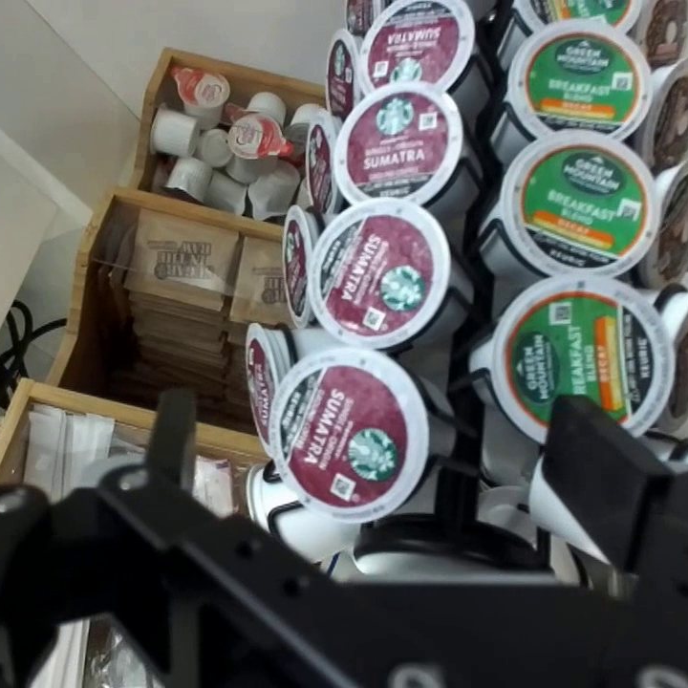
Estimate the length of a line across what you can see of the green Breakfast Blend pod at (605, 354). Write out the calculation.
Actual size ≈ 4.9 cm
Opposite edges: (490, 362), (672, 350)
Size in the image = √((672 - 490)² + (362 - 350)²) = 182 px
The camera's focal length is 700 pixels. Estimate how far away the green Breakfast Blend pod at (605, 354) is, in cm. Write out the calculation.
Depth = focal length × actual size / size in the image = 700 × 4.9 / 182 = 18.8 cm
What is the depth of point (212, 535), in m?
0.095
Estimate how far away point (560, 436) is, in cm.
15.5
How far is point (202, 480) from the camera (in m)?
0.366
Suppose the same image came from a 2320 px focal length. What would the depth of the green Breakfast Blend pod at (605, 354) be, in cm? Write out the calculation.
Depth = focal length × actual size / size in the image = 2320 × 4.9 / 182 = 62.5 cm
